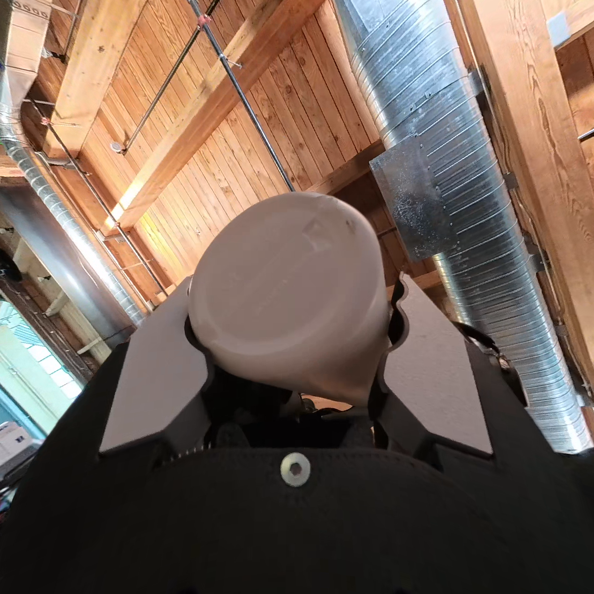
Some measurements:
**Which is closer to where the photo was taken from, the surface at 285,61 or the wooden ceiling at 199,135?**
the surface at 285,61

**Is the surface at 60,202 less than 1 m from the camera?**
nope

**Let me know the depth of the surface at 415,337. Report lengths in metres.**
about 0.09 m

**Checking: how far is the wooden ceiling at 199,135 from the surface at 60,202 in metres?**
about 2.17 m

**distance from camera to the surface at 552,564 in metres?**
about 0.04 m

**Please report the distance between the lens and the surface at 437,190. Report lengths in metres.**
about 1.44 m

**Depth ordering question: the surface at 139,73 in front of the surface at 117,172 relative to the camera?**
yep

